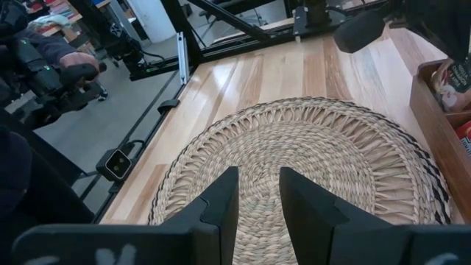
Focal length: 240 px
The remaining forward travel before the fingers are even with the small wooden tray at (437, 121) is 15 centimetres.
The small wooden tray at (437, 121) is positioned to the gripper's right.
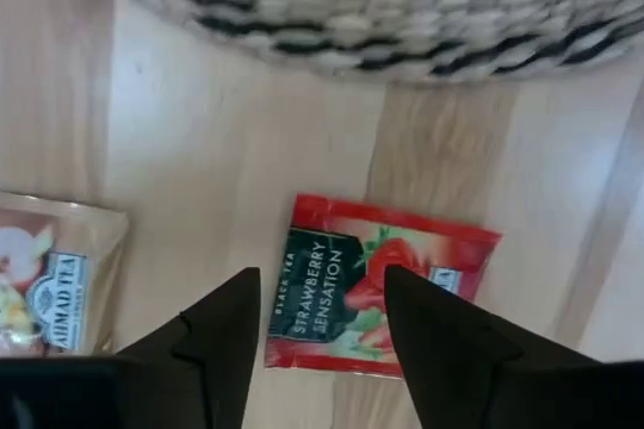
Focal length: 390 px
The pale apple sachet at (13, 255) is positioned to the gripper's left.
